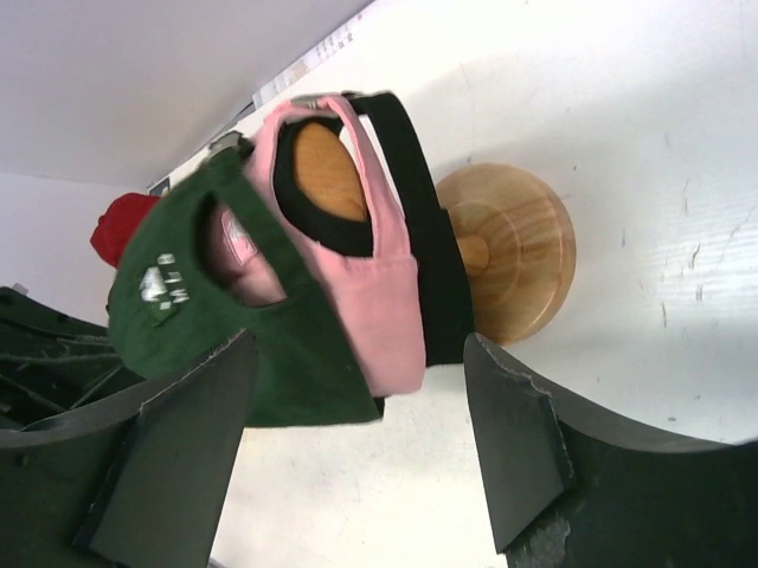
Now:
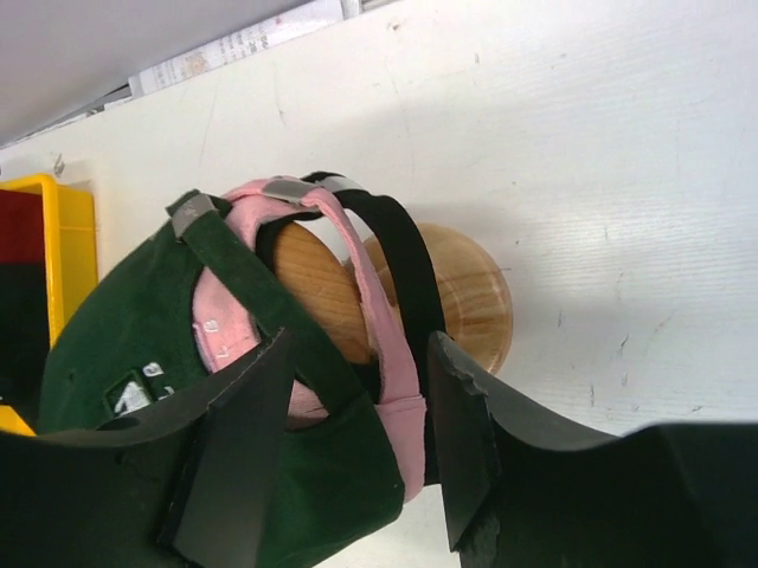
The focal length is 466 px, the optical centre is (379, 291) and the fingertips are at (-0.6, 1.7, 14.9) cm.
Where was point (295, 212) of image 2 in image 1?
[313, 114]
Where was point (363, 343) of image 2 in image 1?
[357, 204]
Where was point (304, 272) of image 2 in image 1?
[313, 153]
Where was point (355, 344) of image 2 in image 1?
[351, 203]
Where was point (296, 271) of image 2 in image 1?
[307, 152]
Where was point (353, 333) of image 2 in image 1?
[350, 194]
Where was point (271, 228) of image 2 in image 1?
[292, 128]
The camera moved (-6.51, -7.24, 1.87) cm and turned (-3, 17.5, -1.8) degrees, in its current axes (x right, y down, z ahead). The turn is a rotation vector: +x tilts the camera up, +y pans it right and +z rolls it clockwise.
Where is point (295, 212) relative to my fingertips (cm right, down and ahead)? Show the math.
Match in image 1: (313, 114)
Lens distortion: small
With the camera's turn undone = (313, 114) rotated by (3, -17.5, 1.8) degrees = (160, 62)
Parallax in y = 62 - 212 = -150 px
Pixels from centre = 62 - 291 = -229 px
Depth = (focal length * move down - pixels from centre * move ahead) / parallax = (466 * (-7.24) - (-229) * 1.87) / (-150) = (-3373.84 - (-428.23)) / (-150) = -2945.61 / (-150) = 19.6 cm
Right of the camera = (x - centre x) * depth / focal length = (295 - 379) * 19.6 / 466 = -3.5 cm
Down from the camera = (y - centre y) * depth / focal length = (212 - 291) * 19.6 / 466 = -3.3 cm
Offset = (right, down, depth) - fingertips = (-3.5, -3.3, 19.6) - (-0.6, 1.7, 14.9) = (-2.9, -5.0, 4.7) cm
Between the fingers? no
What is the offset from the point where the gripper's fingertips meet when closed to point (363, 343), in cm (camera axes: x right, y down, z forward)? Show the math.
Match in image 1: (357, 204)
Lens distortion: small
With the camera's turn undone = (357, 204) rotated by (3, -17.5, 1.8) degrees = (210, 169)
Parallax in y = 169 - 343 = -174 px
Pixels from centre = 169 - 291 = -122 px
Depth = (focal length * move down - pixels from centre * move ahead) / parallax = (466 * (-7.24) - (-122) * 1.87) / (-174) = (-3373.84 - (-228.14)) / (-174) = -3145.7 / (-174) = 18.1 cm
Right of the camera = (x - centre x) * depth / focal length = (363 - 379) * 18.1 / 466 = -0.6 cm
Down from the camera = (y - centre y) * depth / focal length = (343 - 291) * 18.1 / 466 = 2.0 cm
Offset = (right, down, depth) - fingertips = (-0.6, 2.0, 18.1) - (-0.6, 1.7, 14.9) = (0.0, 0.3, 3.2) cm
Between the fingers? no
